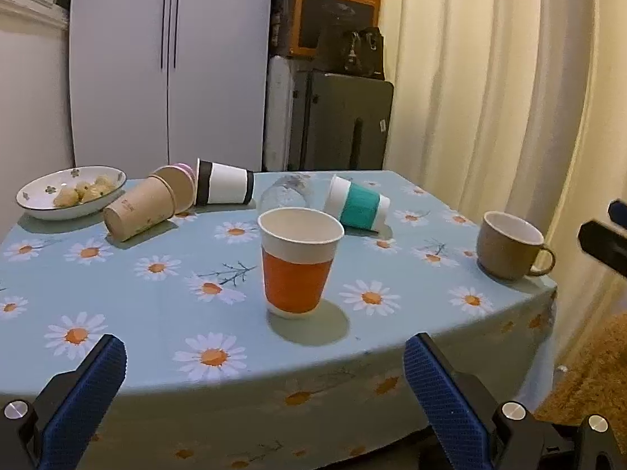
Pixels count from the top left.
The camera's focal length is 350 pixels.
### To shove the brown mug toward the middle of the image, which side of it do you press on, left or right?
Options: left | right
right

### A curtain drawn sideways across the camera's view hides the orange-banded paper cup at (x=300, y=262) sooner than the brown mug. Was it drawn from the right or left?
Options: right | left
left

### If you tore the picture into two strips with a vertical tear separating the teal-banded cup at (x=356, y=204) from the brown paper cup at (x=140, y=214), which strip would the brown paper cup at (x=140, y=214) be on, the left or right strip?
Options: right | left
left

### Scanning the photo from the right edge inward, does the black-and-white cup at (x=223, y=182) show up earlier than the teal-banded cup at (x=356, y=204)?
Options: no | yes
no

